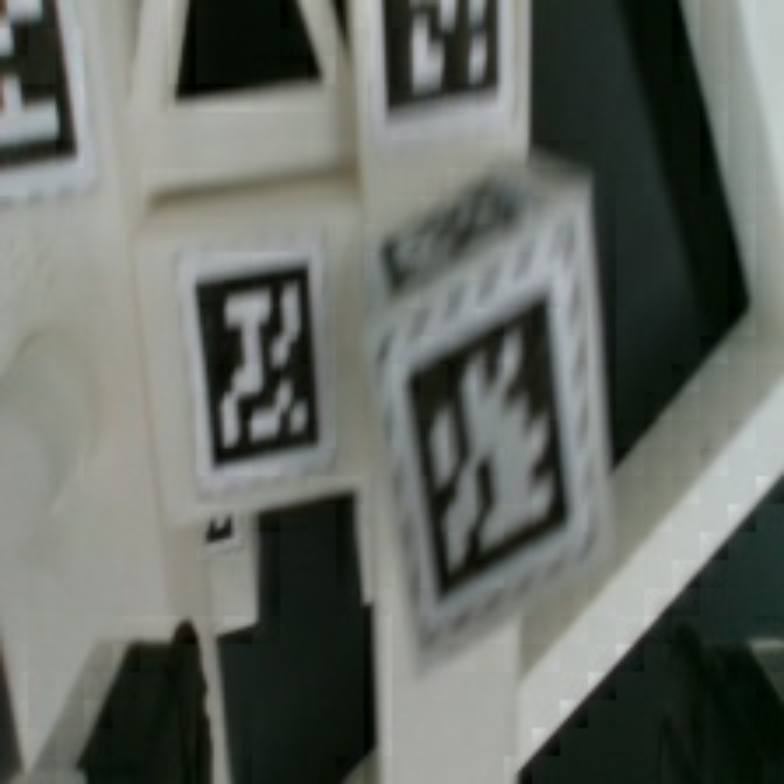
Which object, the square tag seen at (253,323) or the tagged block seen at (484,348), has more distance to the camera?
square tag
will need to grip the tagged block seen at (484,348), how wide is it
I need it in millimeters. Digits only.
33
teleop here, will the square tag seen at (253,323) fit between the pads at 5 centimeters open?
Yep.
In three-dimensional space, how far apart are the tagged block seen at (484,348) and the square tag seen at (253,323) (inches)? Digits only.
1.9
